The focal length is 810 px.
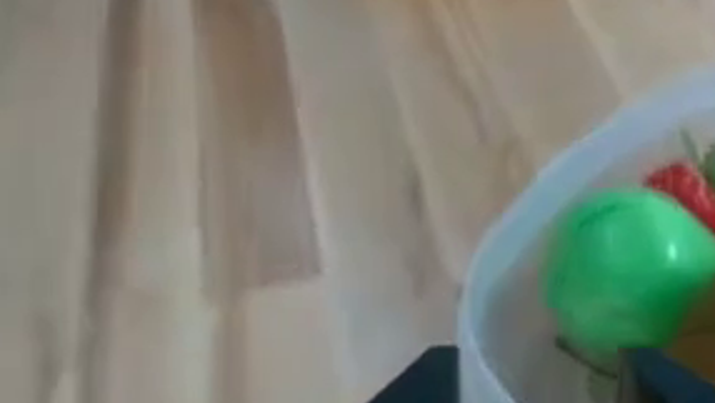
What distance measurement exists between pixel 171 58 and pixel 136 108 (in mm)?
36

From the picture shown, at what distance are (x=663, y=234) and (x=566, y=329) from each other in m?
0.039

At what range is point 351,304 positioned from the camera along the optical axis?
0.952ft

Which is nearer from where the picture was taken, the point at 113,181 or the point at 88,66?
the point at 113,181

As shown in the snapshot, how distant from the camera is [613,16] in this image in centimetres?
37.1

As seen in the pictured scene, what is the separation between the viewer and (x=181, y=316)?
302 mm

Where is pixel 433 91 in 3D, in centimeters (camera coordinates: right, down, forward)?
(3.4, -4.8, 35.9)

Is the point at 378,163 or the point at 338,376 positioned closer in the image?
the point at 338,376

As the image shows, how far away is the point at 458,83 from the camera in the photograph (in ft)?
1.180

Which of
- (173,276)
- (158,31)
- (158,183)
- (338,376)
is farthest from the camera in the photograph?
(158,31)

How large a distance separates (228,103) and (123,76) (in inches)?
2.44

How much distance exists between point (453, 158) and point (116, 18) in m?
0.211

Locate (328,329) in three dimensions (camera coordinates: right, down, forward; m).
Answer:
(-0.009, 0.044, 0.285)

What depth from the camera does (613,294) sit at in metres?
0.219

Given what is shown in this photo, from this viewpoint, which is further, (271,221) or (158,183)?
(158,183)

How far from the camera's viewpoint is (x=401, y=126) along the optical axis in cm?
34.8

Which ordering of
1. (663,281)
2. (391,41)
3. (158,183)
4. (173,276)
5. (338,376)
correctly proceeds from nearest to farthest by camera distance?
(663,281) → (338,376) → (173,276) → (158,183) → (391,41)

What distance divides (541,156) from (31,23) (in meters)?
0.283

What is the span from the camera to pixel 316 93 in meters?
0.373

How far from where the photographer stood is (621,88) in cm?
33.8

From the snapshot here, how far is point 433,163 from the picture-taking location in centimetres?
32.9

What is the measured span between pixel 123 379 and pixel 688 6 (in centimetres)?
28.8

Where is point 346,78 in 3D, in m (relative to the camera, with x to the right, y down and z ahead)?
(-0.003, -0.055, 0.377)
